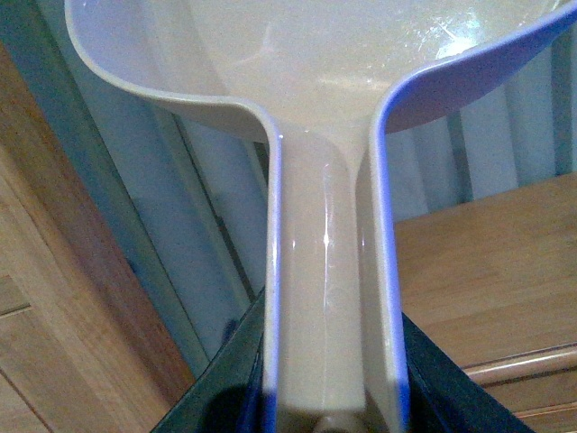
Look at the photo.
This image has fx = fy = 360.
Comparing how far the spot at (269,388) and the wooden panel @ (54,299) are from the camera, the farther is the wooden panel @ (54,299).
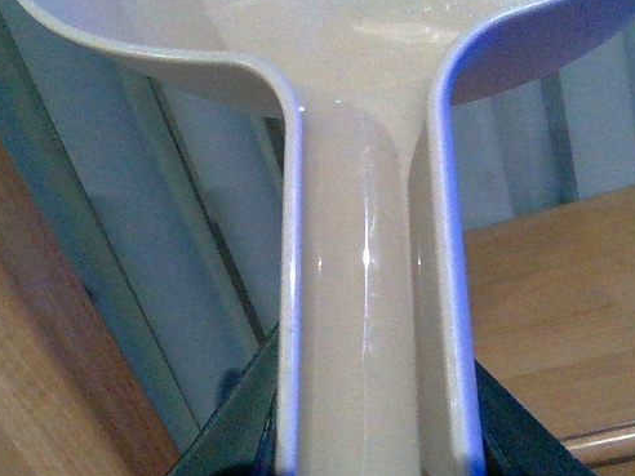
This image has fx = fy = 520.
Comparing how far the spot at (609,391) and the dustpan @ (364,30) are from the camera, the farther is the spot at (609,391).
